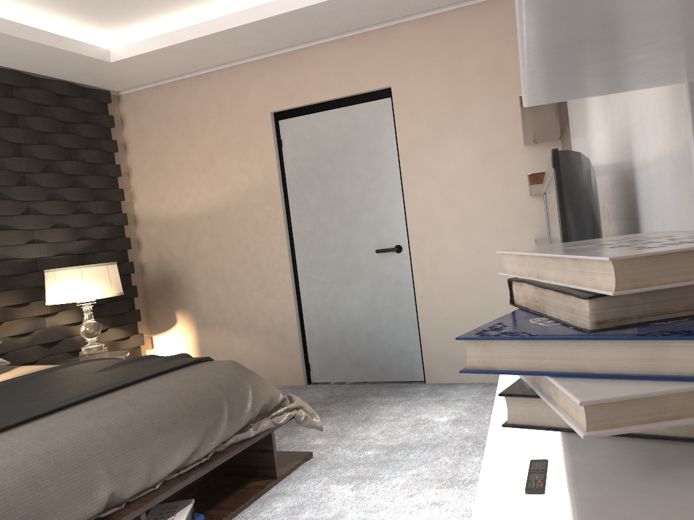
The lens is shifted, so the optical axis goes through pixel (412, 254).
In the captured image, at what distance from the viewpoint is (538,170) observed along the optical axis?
3.80m

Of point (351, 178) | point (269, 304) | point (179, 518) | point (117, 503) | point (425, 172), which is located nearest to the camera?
point (117, 503)

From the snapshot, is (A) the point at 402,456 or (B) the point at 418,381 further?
(B) the point at 418,381

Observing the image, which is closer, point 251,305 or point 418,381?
point 418,381

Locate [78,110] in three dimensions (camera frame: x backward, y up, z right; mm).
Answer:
(-4568, 1105, -2560)

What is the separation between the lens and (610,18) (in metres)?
0.41

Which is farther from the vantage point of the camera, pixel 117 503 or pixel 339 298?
pixel 339 298

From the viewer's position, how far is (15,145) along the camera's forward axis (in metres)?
4.09

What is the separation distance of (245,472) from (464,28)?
2.96m

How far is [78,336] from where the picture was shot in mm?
4355

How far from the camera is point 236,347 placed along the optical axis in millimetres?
4783

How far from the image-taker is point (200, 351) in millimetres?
4918

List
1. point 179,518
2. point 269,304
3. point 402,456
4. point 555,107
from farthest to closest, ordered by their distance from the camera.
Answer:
point 269,304
point 402,456
point 555,107
point 179,518

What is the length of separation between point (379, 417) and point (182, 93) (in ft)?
10.0

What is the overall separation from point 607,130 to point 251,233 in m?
3.70

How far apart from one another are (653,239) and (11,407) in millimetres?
2358

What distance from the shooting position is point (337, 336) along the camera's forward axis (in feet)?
14.8

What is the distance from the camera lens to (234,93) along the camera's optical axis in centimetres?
460

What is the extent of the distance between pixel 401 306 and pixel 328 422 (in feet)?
3.44

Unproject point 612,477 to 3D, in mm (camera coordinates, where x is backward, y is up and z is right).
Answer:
(-331, -124, 111)

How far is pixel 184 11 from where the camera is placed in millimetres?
3901

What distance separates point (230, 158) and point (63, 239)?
1.32m

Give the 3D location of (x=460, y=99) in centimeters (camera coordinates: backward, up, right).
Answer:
(-395, 103, 32)
